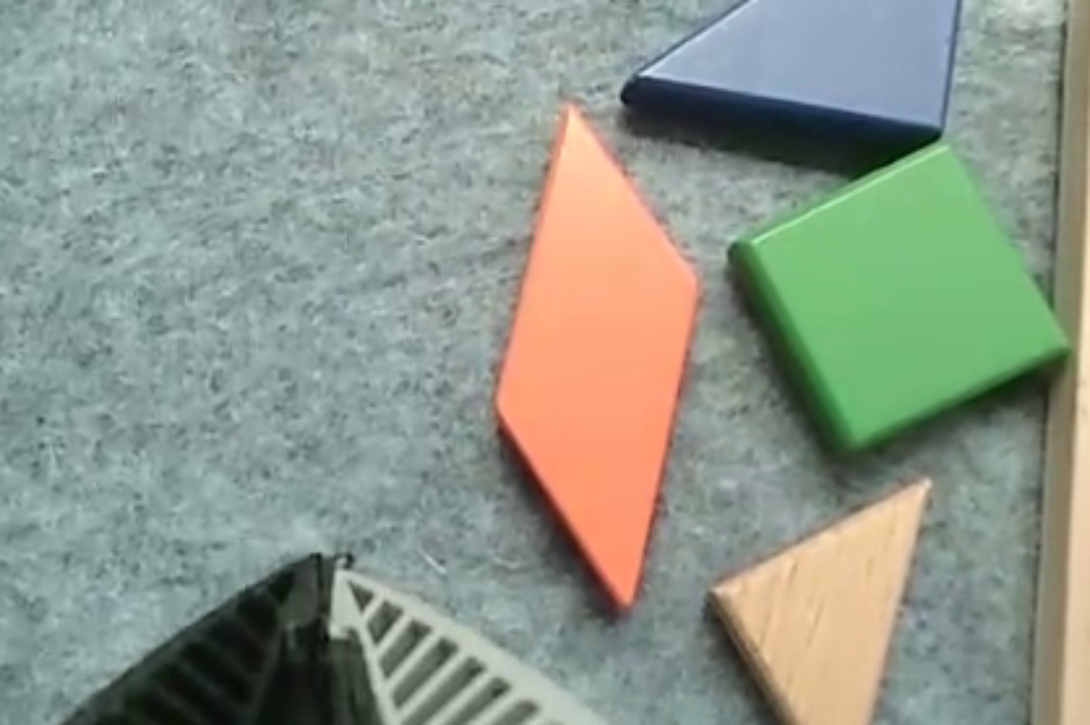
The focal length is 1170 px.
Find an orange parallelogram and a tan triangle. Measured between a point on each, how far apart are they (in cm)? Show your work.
Orange parallelogram: at (598, 348), depth: about 17.1 cm
Tan triangle: at (830, 614), depth: about 16.4 cm
Gap in the image plane: about 4.9 cm
Depth gap = 17.1 - 16.4 = 0.7 cm
Straight-line distance = sqrt(gap in the image plane^2 + depth gap^2) = sqrt(4.9^2 + 0.7^2) = 4.9 cm
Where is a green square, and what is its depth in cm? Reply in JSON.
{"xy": [898, 293], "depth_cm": 17.0}
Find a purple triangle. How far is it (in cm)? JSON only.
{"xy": [838, 16], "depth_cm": 17.7}
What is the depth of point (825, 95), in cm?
17.5
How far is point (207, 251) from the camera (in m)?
0.188
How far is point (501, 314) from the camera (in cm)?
18.3
